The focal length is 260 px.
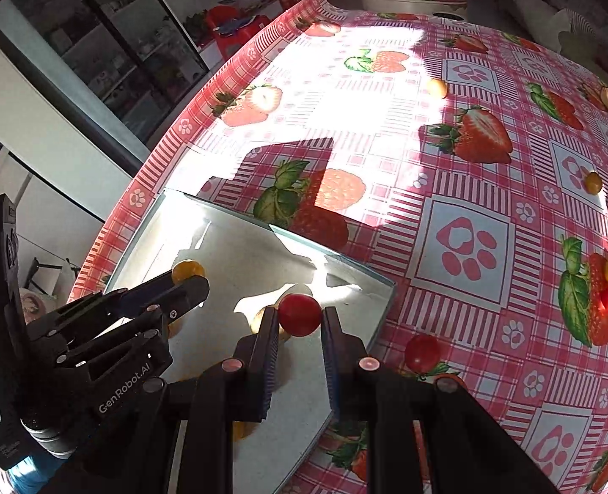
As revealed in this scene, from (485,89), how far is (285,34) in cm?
30.7

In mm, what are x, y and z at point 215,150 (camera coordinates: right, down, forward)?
(-97, -107, 262)

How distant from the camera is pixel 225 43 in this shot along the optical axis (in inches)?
56.92

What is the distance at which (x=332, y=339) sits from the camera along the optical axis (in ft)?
0.301

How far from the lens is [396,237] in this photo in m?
0.171

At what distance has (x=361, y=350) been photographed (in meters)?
0.087

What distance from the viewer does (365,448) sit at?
0.120 meters

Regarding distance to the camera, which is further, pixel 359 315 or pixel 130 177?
pixel 130 177

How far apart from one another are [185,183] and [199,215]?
60 millimetres

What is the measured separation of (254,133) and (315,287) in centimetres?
18.5

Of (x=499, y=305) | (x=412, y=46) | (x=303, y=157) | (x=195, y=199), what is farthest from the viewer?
(x=412, y=46)

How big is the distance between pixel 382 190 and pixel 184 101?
6.263 ft

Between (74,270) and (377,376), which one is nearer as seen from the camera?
(377,376)

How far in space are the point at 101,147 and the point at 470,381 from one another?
1.453m

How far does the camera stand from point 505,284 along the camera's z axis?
0.134 metres

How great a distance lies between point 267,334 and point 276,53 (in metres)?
0.385

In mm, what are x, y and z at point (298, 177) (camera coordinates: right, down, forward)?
(-5, -60, 216)

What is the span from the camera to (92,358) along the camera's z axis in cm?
7.5

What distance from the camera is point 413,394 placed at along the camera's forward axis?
6.3 centimetres

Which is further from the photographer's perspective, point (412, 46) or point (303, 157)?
point (412, 46)

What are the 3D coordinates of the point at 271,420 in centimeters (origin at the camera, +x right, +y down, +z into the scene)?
(-2.0, 11.1, 13.9)

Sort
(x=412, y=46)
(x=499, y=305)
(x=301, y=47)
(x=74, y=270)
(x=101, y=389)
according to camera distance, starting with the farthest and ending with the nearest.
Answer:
(x=74, y=270) > (x=301, y=47) > (x=412, y=46) > (x=499, y=305) > (x=101, y=389)

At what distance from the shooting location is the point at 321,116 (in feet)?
0.797
